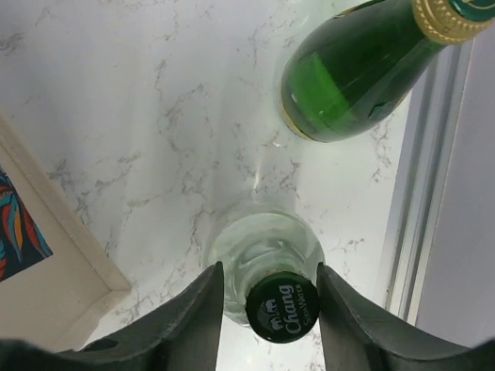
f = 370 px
**If this photo were flipped top-to-bottom, would the green-capped bottle at <358, 64> appear to the right or left of the beverage at <268, 250>?
1. right 2. left**
1. right

**To tow the green-capped bottle at <358, 64> toward the nearer side edge of the picture, do you pull it left?
1. yes 2. no**
2. no

